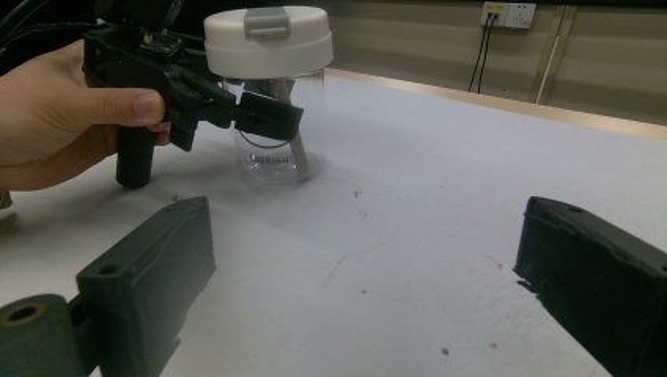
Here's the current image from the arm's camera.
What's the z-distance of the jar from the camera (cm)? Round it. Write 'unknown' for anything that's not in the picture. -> I'd estimate 24 cm.
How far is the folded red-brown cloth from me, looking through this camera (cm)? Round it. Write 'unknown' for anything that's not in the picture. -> unknown
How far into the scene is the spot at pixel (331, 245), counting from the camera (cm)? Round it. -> It's 21 cm away.
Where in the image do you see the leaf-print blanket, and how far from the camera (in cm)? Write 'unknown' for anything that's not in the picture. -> unknown
